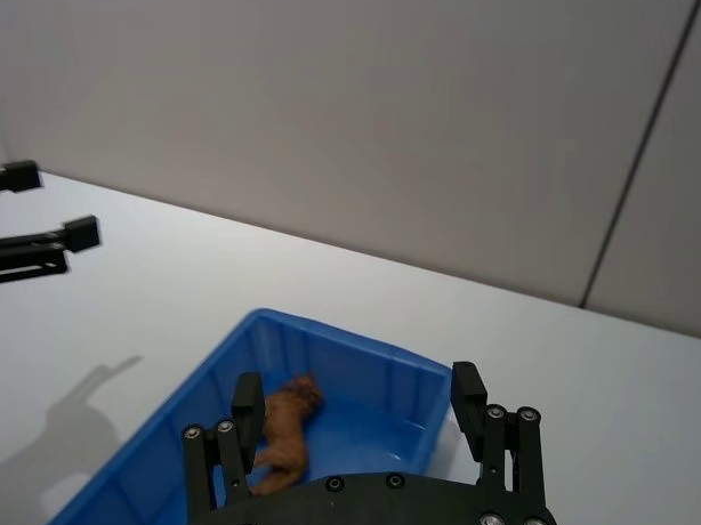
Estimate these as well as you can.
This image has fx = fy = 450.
the spot at (662,18)-to-spot at (570,209) depth gap: 3.9 in
the spot at (523,389)-to-spot at (99,119) depth gap: 9.3 in
the spot at (295,307) distance to camera: 18.9 in
the spot at (571,339) depth: 17.1 in
depth of the spot at (528,340): 17.1 in
